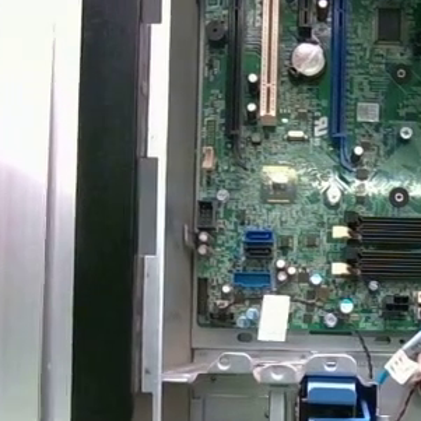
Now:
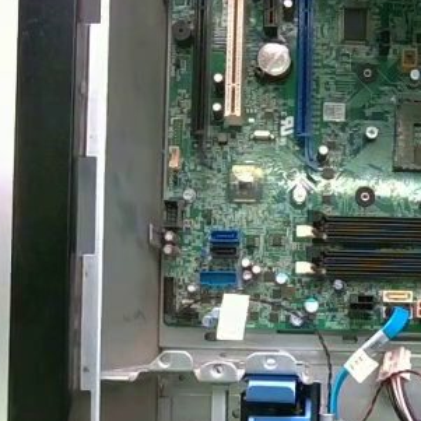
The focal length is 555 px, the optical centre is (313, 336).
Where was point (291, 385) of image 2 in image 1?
[351, 387]
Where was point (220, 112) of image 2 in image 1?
[254, 112]
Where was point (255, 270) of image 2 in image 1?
[290, 271]
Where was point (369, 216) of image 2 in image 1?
[404, 216]
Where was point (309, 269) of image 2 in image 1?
[345, 270]
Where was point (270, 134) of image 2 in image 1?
[304, 135]
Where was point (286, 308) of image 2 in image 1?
[320, 309]
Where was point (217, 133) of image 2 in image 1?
[251, 133]
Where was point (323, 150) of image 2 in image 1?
[358, 150]
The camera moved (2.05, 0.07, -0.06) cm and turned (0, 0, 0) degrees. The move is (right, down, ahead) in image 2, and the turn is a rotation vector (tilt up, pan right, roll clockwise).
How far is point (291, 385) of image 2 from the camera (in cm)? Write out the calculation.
In image 1: (351, 387)
Lens distortion: small
Without the rotation = (351, 387) rotated by (0, 0, 0) degrees = (351, 387)
Parallax in x = 351 - 291 = 60 px
Pixels from centre = 351 - 313 = 38 px
Depth = (focal length × move right - pixels from centre × move ahead) / parallax = (555 × 2.05 - 38 × (-0.06)) / 60 = (1137.75 - (-2.28)) / 60 = 1140.03 / 60 = 19.0 cm
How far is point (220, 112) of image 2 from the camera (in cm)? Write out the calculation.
In image 1: (254, 112)
Lens distortion: small
Without the rotation = (254, 112) rotated by (0, 0, 0) degrees = (254, 112)
Parallax in x = 254 - 220 = 34 px
Pixels from centre = 254 - 313 = -59 px
Depth = (focal length × move right - pixels from centre × move ahead) / parallax = (555 × 2.05 - (-59) × (-0.06)) / 34 = (1137.75 - 3.54) / 34 = 1134.21 / 34 = 33.4 cm
